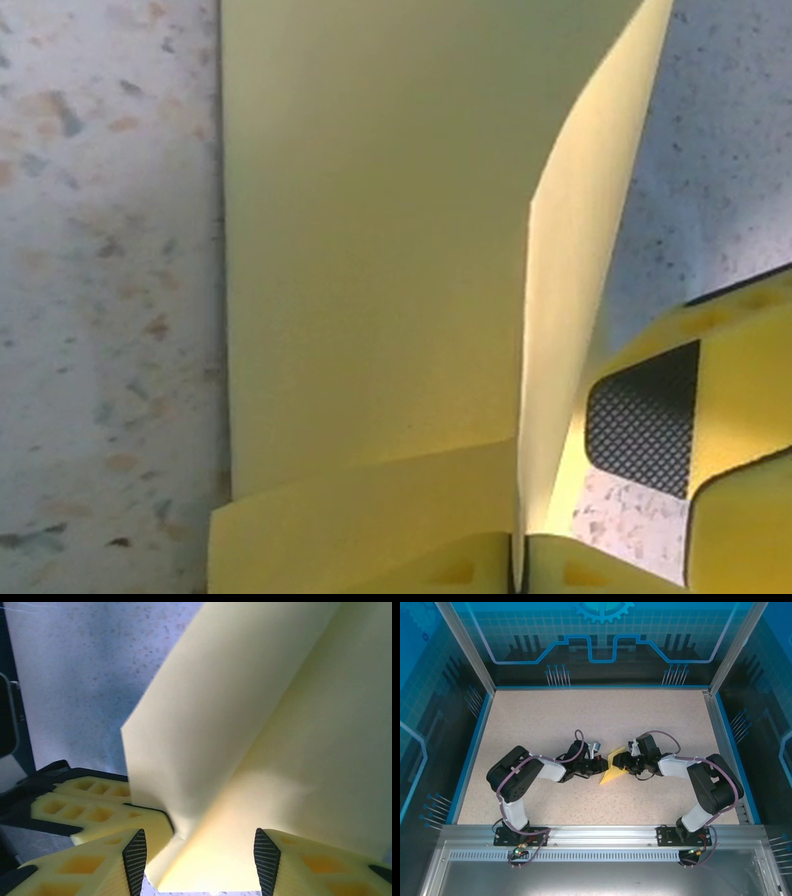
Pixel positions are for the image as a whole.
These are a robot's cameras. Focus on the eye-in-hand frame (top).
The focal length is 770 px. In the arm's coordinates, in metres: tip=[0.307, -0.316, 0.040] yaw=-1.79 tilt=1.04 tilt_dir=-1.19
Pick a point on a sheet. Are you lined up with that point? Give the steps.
Sheet: at (372, 179)
Going straight down, the gripper lands at: (385, 542)
Offset right in the picture ≈ -0.001 m
Offset up in the picture ≈ 0.051 m
Picture right, in the arm's axes = (cos(yaw), sin(yaw)) = (cos(-1.79), sin(-1.79)) = (-0.217, -0.976)
Picture up, in the arm's axes = (-sin(yaw), cos(yaw)) = (0.976, -0.217)
Move = offset right × picture right + offset up × picture up = -0.001 × (-0.217, -0.976) + 0.051 × (0.976, -0.217) = (0.050, -0.010) m
Target = tip + move = (0.307, -0.316) + (0.050, -0.010) = (0.357, -0.326) m
Distance to move = √(0.050² + (-0.010)²) = 0.051 m
Lined up (within 0.02 m)? 0.051 ≥ 0.02, so no
